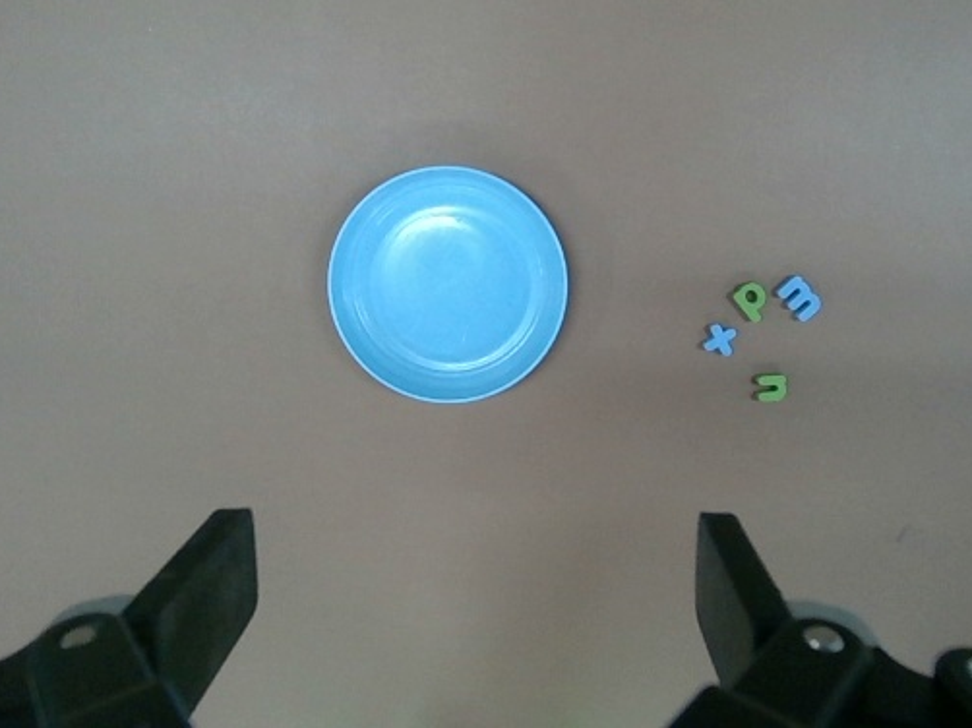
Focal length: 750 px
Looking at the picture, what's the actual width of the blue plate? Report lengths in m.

Around 0.199 meters.

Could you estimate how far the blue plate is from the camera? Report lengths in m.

Around 0.644 meters.

